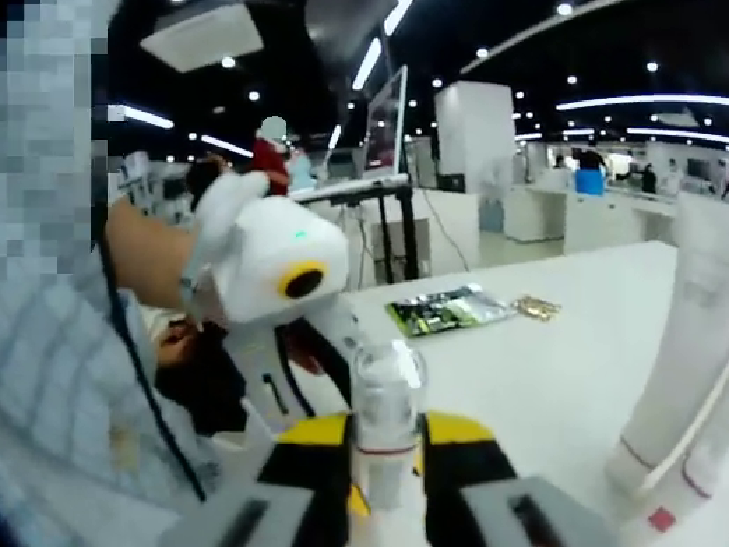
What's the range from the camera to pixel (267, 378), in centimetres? The depth is 15.5 centimetres.
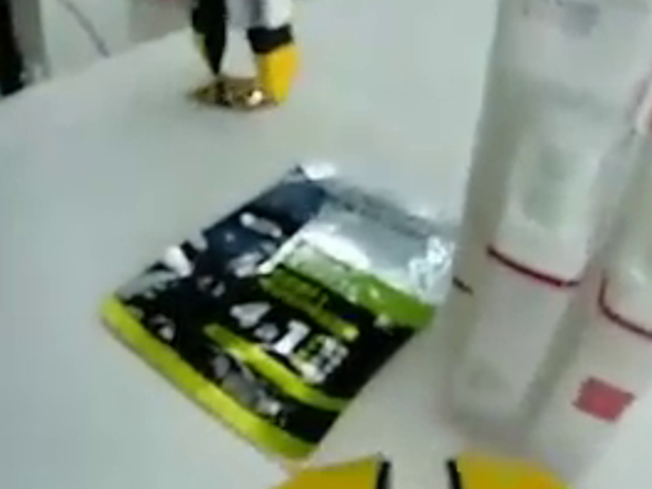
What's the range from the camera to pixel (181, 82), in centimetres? The depth is 42.0 centimetres.
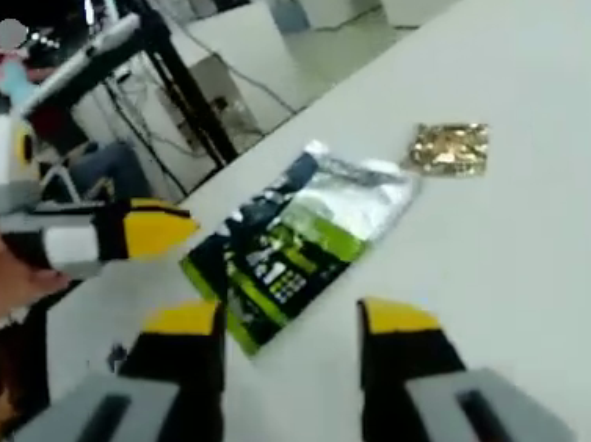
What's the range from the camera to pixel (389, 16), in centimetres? The depth is 241.0 centimetres.
